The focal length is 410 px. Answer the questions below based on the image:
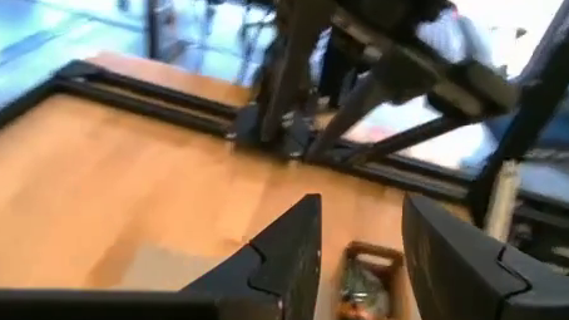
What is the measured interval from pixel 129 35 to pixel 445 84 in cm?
263.2

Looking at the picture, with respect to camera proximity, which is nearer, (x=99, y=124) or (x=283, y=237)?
(x=283, y=237)

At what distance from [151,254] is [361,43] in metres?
0.380

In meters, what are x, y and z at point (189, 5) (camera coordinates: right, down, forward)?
(-0.659, -1.084, 2.860)

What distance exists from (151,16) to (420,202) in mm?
2350

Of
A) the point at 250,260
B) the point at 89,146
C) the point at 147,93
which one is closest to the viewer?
the point at 250,260

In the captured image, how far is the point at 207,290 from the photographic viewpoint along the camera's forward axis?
0.204 ft

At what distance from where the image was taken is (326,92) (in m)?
0.850

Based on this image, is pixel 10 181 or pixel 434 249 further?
pixel 10 181

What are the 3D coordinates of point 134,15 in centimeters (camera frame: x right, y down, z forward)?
(-99.6, -96.6, 275.1)

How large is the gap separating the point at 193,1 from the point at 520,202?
8.963 ft

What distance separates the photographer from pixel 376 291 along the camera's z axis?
453mm

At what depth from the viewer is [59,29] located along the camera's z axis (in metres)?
2.462

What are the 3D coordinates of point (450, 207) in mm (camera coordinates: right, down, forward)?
(272, 78, 646)

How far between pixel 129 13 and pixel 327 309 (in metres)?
2.769

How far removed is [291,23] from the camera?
8.46 inches

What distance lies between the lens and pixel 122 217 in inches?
21.01

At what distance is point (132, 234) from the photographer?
1.698ft

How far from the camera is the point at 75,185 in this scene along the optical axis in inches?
22.20

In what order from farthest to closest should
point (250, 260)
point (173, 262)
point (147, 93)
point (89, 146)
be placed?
point (147, 93)
point (89, 146)
point (173, 262)
point (250, 260)

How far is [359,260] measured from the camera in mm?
482

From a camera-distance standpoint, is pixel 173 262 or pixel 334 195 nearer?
pixel 173 262

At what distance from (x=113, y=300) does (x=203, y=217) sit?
1.736ft
